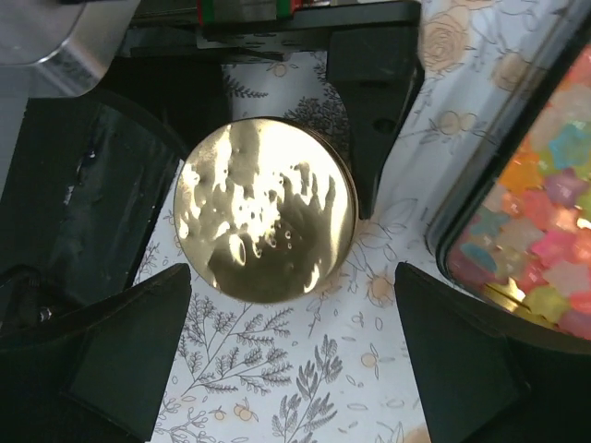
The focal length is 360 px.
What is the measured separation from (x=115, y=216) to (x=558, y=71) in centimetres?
26.6

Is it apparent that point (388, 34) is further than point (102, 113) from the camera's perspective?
No

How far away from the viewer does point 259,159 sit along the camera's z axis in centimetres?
15.4

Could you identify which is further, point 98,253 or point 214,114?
point 98,253

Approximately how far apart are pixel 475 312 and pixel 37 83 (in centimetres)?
11.1

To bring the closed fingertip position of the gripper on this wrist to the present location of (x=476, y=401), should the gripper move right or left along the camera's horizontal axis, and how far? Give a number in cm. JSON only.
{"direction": "right", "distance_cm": 4.3}

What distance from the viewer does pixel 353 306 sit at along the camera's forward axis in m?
0.229

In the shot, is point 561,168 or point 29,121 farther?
point 29,121

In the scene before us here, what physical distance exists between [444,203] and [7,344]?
20.1 cm

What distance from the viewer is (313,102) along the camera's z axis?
21.5 centimetres

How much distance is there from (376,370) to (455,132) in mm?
153

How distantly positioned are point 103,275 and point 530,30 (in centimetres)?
31.0

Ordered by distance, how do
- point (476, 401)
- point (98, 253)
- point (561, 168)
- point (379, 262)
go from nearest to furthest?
point (476, 401) → point (561, 168) → point (379, 262) → point (98, 253)

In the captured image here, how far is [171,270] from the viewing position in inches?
5.21

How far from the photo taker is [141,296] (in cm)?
10.4

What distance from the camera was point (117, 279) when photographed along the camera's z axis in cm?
26.6

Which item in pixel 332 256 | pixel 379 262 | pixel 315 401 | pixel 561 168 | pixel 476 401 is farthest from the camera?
pixel 315 401

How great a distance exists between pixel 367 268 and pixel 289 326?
0.065 m

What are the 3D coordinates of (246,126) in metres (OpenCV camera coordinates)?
(-0.021, -0.042, 0.153)

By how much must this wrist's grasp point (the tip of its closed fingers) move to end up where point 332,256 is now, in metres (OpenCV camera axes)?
(0.017, -0.006, 0.002)

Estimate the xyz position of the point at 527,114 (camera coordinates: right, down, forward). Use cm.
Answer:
(9.7, -4.6, 15.0)

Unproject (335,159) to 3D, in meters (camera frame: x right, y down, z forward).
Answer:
(0.016, -0.027, 0.149)

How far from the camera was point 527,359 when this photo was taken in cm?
6.5

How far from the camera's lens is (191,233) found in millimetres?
165

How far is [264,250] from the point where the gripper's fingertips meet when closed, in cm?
1.7

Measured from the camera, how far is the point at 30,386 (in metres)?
0.060

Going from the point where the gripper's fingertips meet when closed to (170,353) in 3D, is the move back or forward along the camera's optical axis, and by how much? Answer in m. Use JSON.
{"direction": "back", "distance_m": 0.024}
